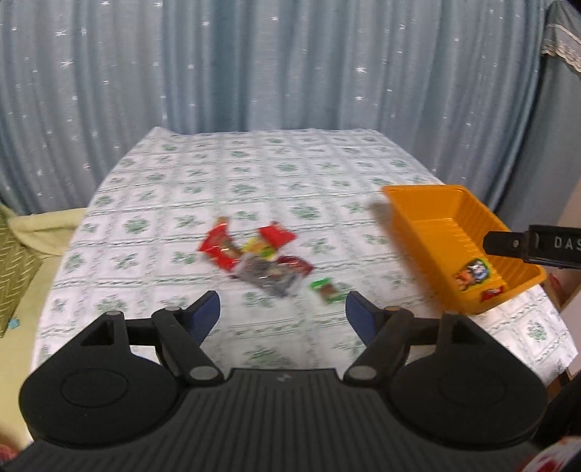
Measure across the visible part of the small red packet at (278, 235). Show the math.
Actual span ~ 3.9 cm
Opposite edges: (271, 223), (284, 245)
Apparent span = sqrt((284 - 271)**2 + (245 - 223)**2) = 26 px
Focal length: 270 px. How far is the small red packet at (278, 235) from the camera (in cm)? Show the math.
Distance from the camera = focal length * actual span / apparent span = 270 * 3.9 / 26 = 40.5 cm
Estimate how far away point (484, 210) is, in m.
0.414
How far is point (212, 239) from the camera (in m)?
0.367
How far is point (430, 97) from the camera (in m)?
0.889
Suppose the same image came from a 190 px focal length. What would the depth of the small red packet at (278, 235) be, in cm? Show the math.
Distance from the camera = focal length * actual span / apparent span = 190 * 3.9 / 26 = 28.5 cm
